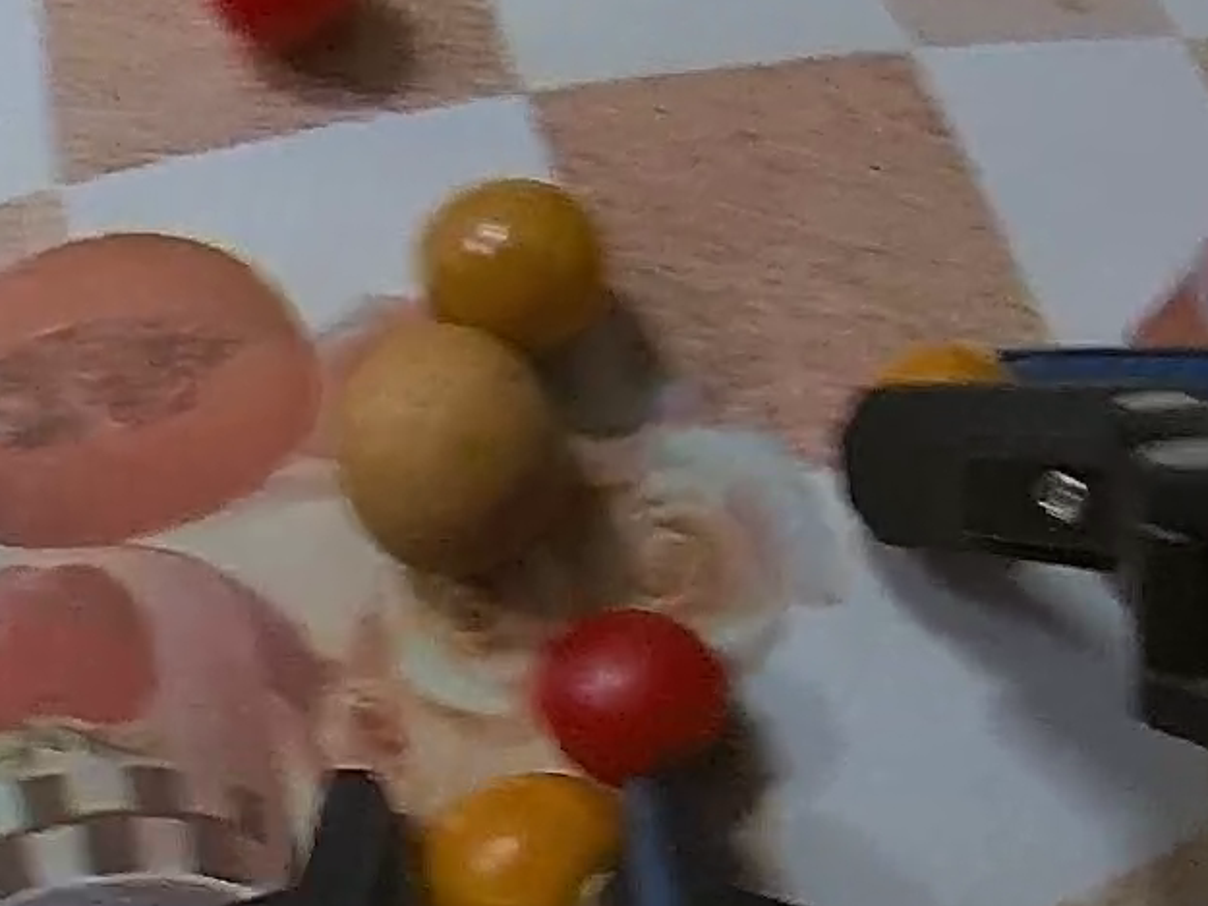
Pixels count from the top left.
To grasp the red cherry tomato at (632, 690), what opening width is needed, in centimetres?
It's about 2 cm across.

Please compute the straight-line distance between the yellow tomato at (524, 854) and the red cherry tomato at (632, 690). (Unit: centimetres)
Straight line: 2 cm.

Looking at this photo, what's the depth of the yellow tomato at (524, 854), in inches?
Maybe 4 in.

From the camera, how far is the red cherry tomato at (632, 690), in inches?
Roughly 5 in from the viewpoint.

